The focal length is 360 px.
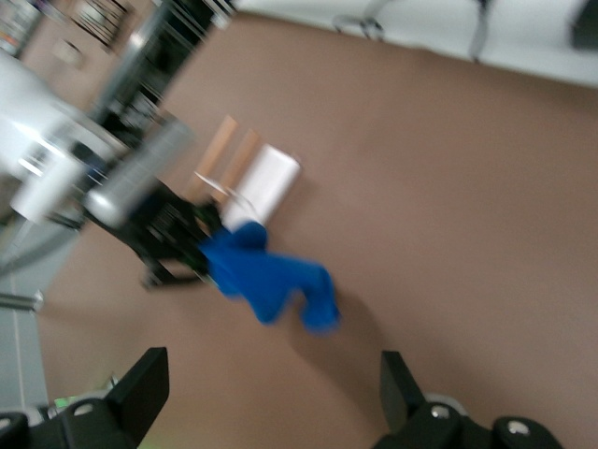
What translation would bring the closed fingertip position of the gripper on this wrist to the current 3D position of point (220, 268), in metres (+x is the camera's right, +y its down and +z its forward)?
(-0.067, -0.019, 0.180)

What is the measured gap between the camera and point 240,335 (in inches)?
25.85

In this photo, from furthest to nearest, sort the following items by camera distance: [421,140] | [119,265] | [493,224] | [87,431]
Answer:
[119,265]
[421,140]
[493,224]
[87,431]

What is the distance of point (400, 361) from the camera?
0.445ft

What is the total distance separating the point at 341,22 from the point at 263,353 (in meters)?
0.69

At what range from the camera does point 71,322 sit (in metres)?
1.05

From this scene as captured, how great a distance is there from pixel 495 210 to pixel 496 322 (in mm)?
143

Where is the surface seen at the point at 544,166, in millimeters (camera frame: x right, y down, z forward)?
(307, -76, 453)

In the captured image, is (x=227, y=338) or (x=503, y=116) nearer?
(x=503, y=116)

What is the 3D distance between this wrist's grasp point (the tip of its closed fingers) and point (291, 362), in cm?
44.1

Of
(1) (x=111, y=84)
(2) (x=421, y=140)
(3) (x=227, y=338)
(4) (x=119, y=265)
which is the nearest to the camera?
(2) (x=421, y=140)

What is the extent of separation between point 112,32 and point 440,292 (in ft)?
6.35

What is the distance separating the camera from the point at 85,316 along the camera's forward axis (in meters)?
1.01

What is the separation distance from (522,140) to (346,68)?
37.6 centimetres

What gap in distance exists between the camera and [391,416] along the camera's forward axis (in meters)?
0.13

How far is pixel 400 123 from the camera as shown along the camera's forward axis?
602 mm

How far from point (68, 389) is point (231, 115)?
830 mm

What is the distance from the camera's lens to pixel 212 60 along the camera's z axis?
1.07 meters

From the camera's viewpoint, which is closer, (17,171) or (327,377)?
(17,171)

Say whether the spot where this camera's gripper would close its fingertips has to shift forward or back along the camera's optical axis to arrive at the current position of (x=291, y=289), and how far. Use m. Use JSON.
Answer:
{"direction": "forward", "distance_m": 0.208}

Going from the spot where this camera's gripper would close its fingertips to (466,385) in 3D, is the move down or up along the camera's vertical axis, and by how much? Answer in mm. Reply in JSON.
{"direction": "down", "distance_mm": 130}

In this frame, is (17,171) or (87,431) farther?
(17,171)

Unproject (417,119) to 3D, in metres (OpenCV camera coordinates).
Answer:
(0.188, -0.173, 0.585)

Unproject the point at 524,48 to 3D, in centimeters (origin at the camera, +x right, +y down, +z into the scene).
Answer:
(31.8, -25.3, 51.0)

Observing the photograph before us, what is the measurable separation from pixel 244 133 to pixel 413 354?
60.9 cm

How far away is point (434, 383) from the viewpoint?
44.6 cm

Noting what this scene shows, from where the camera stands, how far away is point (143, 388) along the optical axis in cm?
12.7
